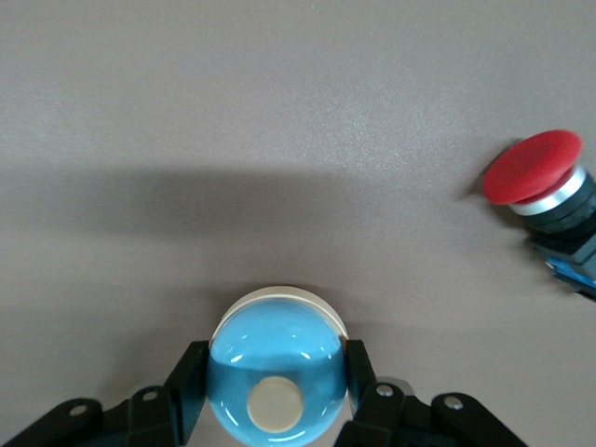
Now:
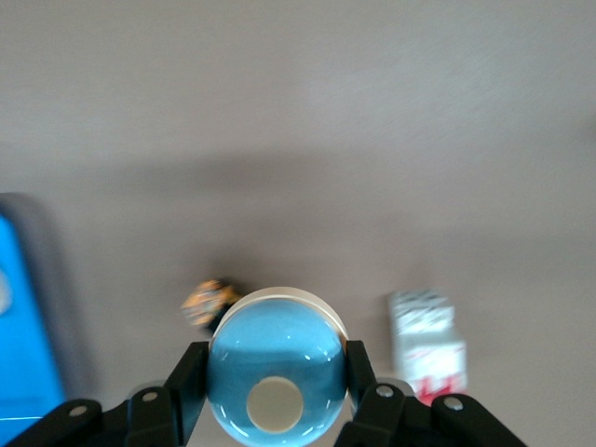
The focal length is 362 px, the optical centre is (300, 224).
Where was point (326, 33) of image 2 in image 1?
out of view
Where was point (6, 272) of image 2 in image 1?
out of view
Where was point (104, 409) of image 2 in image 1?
on the gripper
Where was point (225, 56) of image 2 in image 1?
out of view
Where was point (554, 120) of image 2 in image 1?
[339, 161]
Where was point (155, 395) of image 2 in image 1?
on the gripper
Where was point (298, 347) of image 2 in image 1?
moved
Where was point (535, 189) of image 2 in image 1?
[309, 274]
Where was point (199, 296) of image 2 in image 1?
out of view
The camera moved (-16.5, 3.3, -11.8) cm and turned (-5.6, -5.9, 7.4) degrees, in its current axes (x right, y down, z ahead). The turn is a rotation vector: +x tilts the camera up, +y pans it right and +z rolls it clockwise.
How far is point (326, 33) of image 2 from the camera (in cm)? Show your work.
In image 1: out of view, so can't triangulate
Estimated depth ≈ 26.7 cm
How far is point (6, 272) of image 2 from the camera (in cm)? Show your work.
In image 1: out of view, so can't triangulate
Estimated depth ≈ 29.9 cm
